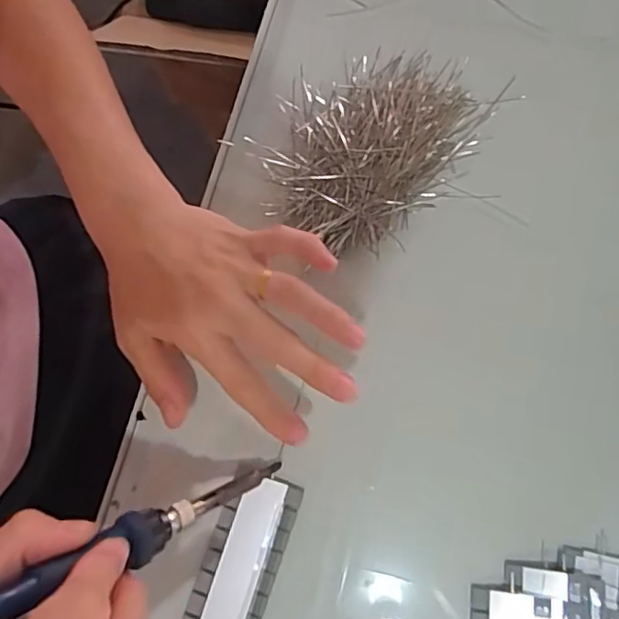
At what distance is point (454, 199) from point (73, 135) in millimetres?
228

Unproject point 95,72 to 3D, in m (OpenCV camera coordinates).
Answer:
(-0.132, -0.150, 0.360)

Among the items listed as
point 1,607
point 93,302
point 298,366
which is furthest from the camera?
point 93,302

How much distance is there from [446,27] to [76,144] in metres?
0.244

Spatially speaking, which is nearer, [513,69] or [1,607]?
[1,607]

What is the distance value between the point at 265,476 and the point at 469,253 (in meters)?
0.191

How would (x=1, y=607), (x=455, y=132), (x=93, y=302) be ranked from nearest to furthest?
1. (x=1, y=607)
2. (x=455, y=132)
3. (x=93, y=302)

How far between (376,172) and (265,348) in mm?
127

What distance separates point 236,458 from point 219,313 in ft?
0.282

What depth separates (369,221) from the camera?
34.6cm

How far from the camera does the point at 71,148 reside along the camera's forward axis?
0.347 metres

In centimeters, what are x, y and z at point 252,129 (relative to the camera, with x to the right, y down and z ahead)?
(-3.5, -11.8, 36.8)

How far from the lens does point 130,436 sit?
353mm

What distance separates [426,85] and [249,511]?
27.1 centimetres

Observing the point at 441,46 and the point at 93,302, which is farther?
the point at 93,302

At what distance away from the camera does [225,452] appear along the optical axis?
1.135 ft

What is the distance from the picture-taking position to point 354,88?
36.2cm

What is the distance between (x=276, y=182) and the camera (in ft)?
1.180

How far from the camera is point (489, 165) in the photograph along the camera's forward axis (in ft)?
1.157

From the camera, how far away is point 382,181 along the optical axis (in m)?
0.347

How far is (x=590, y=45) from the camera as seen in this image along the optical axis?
14.15 inches

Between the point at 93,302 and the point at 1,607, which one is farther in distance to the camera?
the point at 93,302

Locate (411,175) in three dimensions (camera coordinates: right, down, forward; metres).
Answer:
(0.063, -0.084, 0.348)
